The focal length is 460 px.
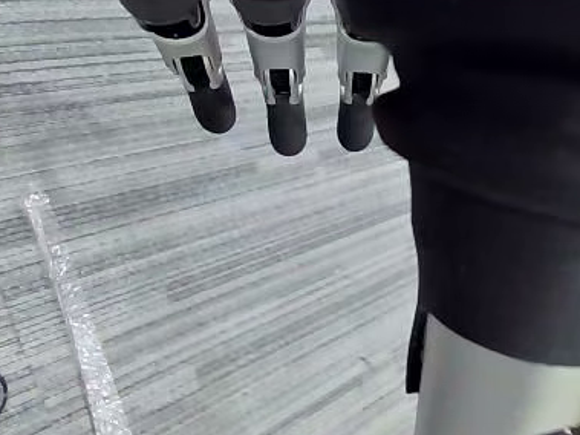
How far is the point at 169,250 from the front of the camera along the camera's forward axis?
65.8 centimetres

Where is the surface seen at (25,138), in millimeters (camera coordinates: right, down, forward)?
(-310, -95, 623)

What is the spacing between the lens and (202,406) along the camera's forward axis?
643mm

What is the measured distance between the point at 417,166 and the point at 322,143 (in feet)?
2.359

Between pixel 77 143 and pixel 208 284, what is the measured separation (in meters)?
0.242

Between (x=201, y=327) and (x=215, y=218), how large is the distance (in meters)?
0.149

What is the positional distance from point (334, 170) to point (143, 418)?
43.5 centimetres

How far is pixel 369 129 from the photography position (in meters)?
0.178

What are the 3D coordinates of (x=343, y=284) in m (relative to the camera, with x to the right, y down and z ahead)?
(0.087, 0.108, 0.743)

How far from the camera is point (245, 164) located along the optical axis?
2.343ft

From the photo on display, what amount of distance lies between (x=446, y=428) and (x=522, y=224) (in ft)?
0.124

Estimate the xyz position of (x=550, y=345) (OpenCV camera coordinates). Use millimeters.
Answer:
(34, 17, 56)

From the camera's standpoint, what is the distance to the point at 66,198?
628 mm

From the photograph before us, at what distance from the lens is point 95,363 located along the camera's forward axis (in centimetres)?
61.0

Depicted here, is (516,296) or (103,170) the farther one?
(103,170)

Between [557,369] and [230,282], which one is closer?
[557,369]

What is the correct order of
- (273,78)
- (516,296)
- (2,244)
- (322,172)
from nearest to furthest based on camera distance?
(516,296) < (273,78) < (2,244) < (322,172)

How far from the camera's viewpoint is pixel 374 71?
0.490ft

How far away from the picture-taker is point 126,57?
67.7cm

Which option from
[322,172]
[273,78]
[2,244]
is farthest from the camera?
[322,172]

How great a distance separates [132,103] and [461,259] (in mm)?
675

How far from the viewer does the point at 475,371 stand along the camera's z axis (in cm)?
6.4

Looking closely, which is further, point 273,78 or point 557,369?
point 273,78
